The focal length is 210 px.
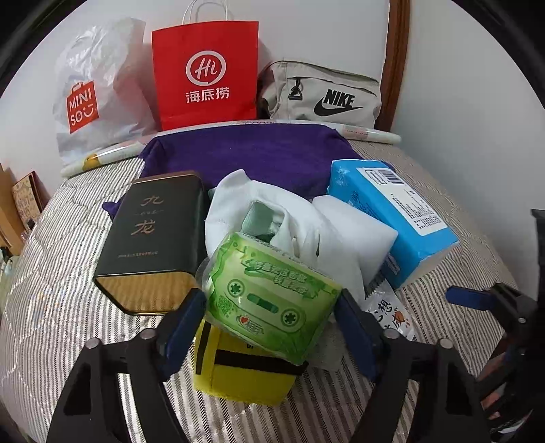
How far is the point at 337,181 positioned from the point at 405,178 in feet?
0.804

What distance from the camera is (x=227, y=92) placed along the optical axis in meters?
0.374

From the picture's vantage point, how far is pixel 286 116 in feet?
1.410

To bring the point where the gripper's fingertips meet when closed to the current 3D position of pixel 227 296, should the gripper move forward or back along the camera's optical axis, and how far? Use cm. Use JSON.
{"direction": "back", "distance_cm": 2.2}

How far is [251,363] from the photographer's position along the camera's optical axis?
11.4 cm

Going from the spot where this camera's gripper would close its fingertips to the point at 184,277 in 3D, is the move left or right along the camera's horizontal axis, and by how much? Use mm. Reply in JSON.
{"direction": "left", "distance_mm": 51}

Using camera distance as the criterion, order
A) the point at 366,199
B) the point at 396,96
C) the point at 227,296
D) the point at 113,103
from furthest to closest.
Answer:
1. the point at 396,96
2. the point at 113,103
3. the point at 366,199
4. the point at 227,296

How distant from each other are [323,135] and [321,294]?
13.83 inches

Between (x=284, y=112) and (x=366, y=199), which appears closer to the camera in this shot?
(x=366, y=199)

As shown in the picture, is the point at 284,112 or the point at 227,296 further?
the point at 284,112

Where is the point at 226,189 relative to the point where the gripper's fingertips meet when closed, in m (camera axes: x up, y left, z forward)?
(0.071, 0.033, 0.026)

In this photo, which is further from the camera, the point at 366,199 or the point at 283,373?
the point at 366,199

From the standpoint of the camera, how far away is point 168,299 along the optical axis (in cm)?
13.4

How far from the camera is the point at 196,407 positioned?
0.343 ft

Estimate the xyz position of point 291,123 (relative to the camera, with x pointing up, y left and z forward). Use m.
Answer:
(0.237, -0.047, 0.391)

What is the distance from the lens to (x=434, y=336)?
14.3 cm

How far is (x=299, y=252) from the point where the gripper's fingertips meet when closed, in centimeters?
3.5

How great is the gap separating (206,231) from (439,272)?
269 mm

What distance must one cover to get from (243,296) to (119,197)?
0.276 meters

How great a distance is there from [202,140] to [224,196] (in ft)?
0.845

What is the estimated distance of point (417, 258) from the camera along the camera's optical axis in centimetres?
14.1

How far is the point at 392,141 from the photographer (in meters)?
0.484

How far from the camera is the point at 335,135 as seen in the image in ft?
1.147

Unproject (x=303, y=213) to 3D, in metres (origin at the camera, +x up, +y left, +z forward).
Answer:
(0.017, -0.025, 0.154)

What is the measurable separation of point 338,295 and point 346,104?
0.502m

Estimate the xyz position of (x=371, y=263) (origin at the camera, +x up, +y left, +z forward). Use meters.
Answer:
(-0.023, -0.085, 0.158)

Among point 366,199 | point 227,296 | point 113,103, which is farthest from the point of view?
point 113,103
